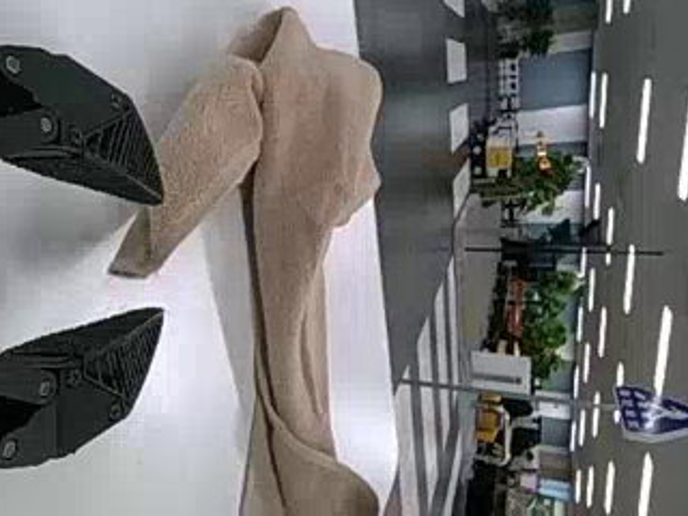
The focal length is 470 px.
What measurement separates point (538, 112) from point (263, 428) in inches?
604.27

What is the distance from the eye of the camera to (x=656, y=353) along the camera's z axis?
21.023 ft

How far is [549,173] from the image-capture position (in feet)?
28.080

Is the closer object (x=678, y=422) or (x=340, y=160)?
(x=340, y=160)

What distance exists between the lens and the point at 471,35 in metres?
8.208

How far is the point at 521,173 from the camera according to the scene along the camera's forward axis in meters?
8.762

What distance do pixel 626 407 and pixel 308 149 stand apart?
3.269 m

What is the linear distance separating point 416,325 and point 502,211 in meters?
5.891

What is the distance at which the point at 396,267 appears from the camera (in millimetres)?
3960

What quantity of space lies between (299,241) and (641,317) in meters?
8.309

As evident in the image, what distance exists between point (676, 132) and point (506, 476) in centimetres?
647.9

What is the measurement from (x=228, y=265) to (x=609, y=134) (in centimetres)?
1178.4

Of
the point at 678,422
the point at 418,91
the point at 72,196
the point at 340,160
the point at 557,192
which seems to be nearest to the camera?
the point at 72,196

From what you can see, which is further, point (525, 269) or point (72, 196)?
point (525, 269)

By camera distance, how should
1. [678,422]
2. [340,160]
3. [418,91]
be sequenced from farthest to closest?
1. [418,91]
2. [678,422]
3. [340,160]

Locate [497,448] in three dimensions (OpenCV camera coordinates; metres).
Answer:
(2.722, 3.389, 8.380)

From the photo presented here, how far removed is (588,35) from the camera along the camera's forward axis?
1276.4 cm

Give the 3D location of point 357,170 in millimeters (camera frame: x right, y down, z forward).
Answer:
(10, -64, 340)

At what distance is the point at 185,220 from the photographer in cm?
24.8

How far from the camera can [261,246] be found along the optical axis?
330 mm

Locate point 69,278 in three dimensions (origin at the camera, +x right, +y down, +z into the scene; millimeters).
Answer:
(-140, 10, 231)

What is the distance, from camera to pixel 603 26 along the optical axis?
1142.9 centimetres
